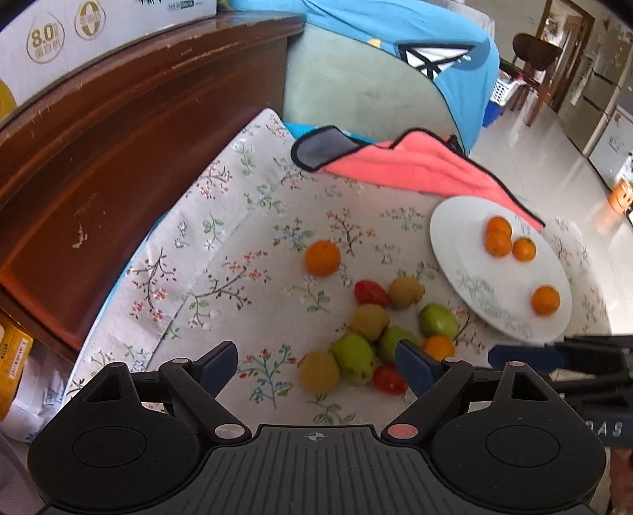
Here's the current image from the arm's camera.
Does the spot at 304,288 or the spot at 458,96 sit farther from the camera?
The spot at 458,96
the depth at the spot at 537,237 (metres)?
0.313 meters
For the spot at 266,211 and the spot at 292,349, which is farther from the camera?
The spot at 266,211
What distance separates the spot at 212,46 from the camera (metres)?
0.176 meters
Depth of the spot at 432,145 from the viewer (metres)?
0.344 meters
how far is the spot at 537,237 from the spot at 266,211 in real life
I need it in metres.
0.348 meters
